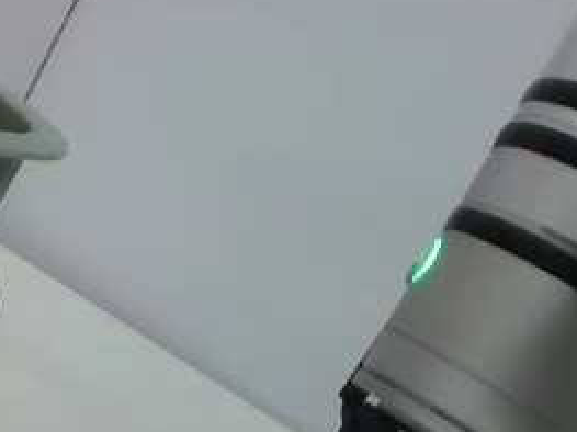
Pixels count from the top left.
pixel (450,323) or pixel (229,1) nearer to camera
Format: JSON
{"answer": "pixel (450,323)"}

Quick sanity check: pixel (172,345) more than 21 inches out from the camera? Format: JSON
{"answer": true}

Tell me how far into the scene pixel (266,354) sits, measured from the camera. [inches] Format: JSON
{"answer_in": 35.7}

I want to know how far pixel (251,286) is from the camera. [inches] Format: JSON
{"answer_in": 35.7}

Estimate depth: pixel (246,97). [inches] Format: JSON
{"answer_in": 35.4}

